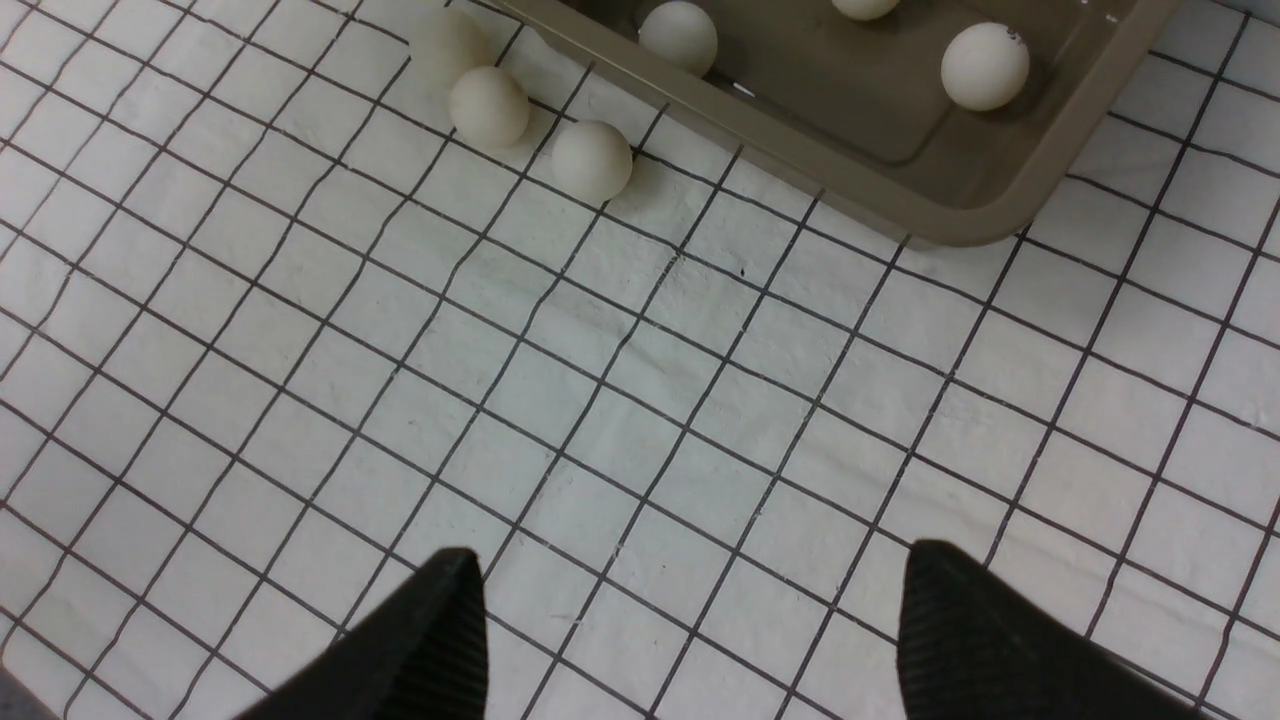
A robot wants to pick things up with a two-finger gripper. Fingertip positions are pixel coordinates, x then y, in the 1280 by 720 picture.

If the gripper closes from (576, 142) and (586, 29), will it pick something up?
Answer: No

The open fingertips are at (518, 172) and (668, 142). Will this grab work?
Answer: Yes

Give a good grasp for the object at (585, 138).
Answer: [[540, 156], [654, 159]]

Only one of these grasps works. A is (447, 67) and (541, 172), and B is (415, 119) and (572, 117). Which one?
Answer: B

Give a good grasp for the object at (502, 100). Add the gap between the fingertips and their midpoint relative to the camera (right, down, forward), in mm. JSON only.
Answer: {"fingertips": [[447, 119], [540, 115]], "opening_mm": 50, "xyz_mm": [-87, -135, 476]}

